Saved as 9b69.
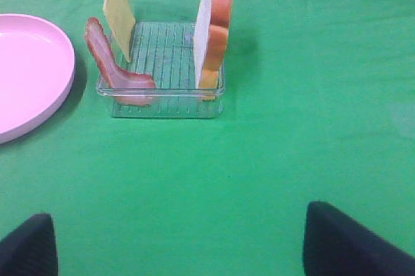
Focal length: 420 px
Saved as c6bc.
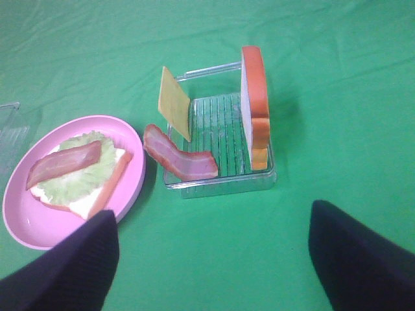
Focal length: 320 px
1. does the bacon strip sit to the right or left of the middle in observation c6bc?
left
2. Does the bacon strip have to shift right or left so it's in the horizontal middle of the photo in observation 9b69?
right
